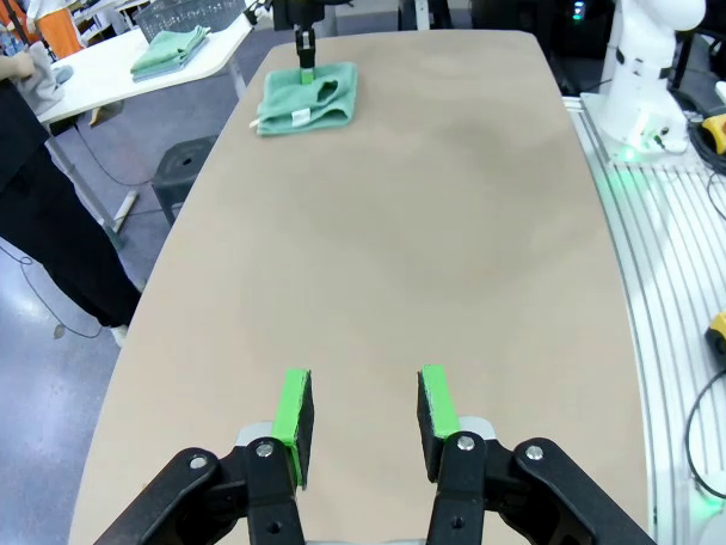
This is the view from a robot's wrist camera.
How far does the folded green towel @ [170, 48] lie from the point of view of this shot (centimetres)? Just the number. 95.0
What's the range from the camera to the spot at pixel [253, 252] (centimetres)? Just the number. 54.3
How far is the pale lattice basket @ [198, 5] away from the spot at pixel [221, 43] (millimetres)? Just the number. 153
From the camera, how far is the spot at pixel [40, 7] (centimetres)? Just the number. 231.1
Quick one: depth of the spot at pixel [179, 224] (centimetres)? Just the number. 60.1
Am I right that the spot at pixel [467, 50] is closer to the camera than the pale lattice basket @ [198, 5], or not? yes
